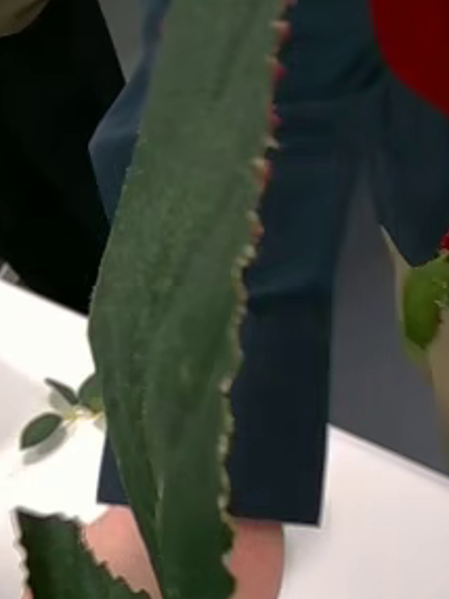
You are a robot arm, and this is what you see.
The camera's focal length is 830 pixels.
How far is point (80, 221) from where the picture was taken?
1: 336.5 centimeters
2: 36.7 centimeters
3: 160.8 centimeters
4: 76.8 centimeters
3
Find the depth of point (28, 114).
1: 146.6 centimeters
2: 266.3 centimeters
1
Could you estimate how far point (57, 87) is from the camera?
1: 145.7 centimeters
2: 316.7 centimeters
1
Estimate depth: point (84, 507).
1: 110.7 centimeters
2: 36.9 centimeters
3: 63.9 centimeters
4: 191.7 centimeters
3
Is the camera closer to point (53, 373) than to point (393, 595)?
1: Yes
2: No
2
Can you tell how far point (443, 568) is from the camera?
1: 36.0 centimeters
2: 51.8 centimeters
2
